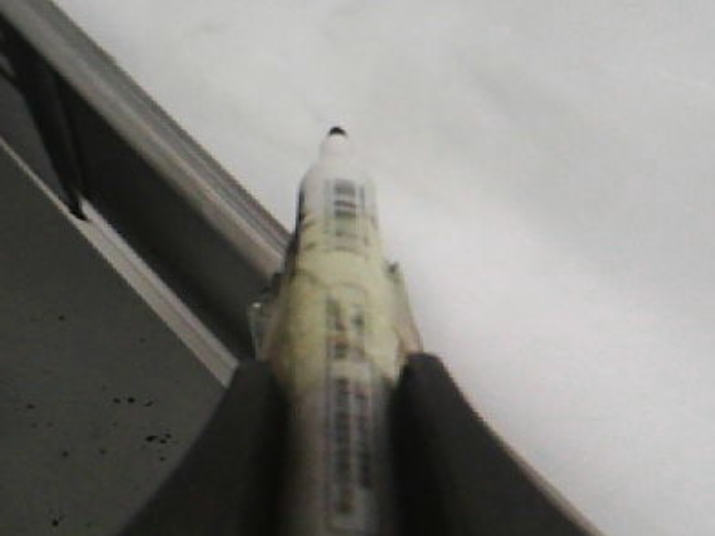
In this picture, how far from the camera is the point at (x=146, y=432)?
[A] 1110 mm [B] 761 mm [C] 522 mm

[A] 1110 mm

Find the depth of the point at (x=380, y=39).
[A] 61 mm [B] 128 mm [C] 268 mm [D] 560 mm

[C] 268 mm

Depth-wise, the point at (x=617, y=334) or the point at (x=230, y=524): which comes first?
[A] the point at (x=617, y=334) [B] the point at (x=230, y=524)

[B] the point at (x=230, y=524)

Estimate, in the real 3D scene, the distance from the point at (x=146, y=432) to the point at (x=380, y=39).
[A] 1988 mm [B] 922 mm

[B] 922 mm

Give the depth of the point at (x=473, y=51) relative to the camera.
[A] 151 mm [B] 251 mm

[B] 251 mm

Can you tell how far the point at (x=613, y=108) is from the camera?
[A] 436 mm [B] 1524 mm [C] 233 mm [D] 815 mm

[C] 233 mm

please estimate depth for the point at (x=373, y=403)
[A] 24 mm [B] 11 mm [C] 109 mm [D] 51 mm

[C] 109 mm

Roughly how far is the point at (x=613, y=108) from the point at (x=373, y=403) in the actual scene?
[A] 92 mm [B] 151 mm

[B] 151 mm

